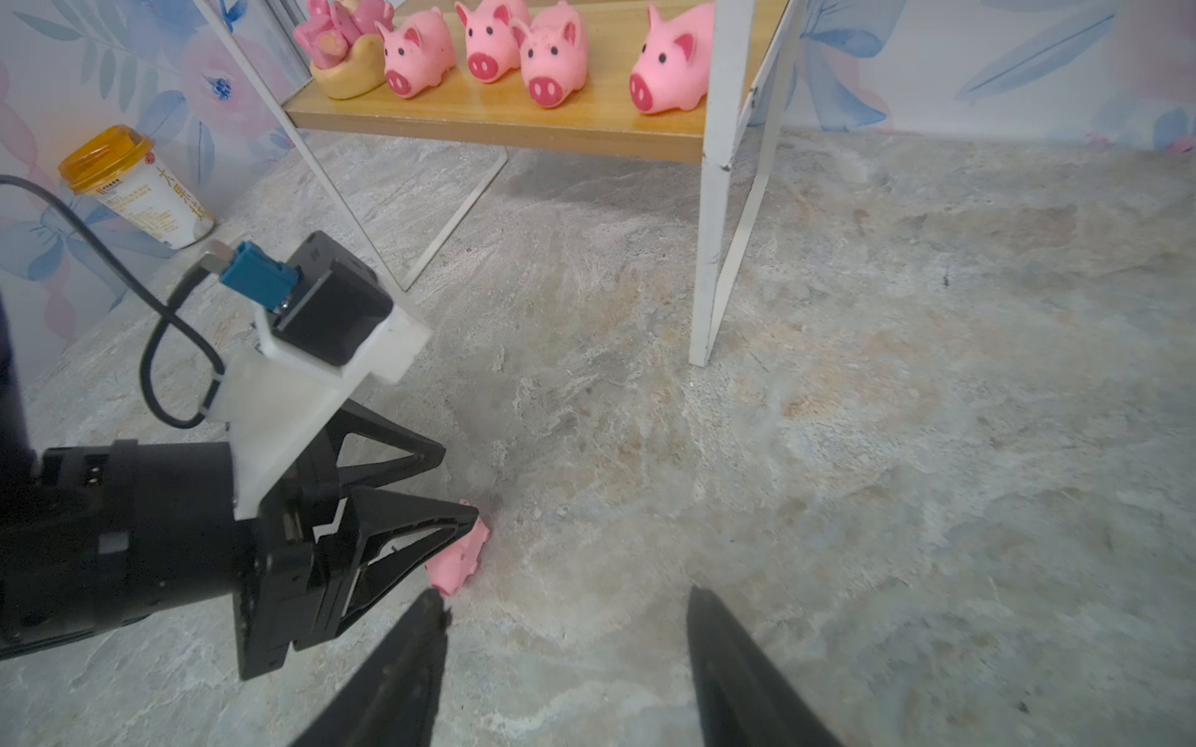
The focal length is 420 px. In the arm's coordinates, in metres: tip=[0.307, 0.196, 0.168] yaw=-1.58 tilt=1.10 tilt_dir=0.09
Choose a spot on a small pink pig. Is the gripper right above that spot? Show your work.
Small pink pig: at (554, 42)
Where the gripper would land: (631, 661)
Error right in the picture ≈ -0.002 m
Error up in the picture ≈ 0.203 m
Picture right, in the arm's axes = (cos(yaw), sin(yaw)) = (cos(-1.58), sin(-1.58)) = (-0.009, -1.000)
Picture up, in the arm's axes = (-sin(yaw), cos(yaw)) = (1.000, -0.009)
Move = error right × picture right + error up × picture up = -0.002 × (-0.009, -1.000) + 0.203 × (1.000, -0.009) = (0.203, 0.000) m
Goal = tip + move = (0.307, 0.196) + (0.203, 0.000) = (0.510, 0.196) m
Distance to move = √(0.203² + 0.000²) = 0.203 m
Lined up (within 0.02 m)? 0.203 ≥ 0.02, so no
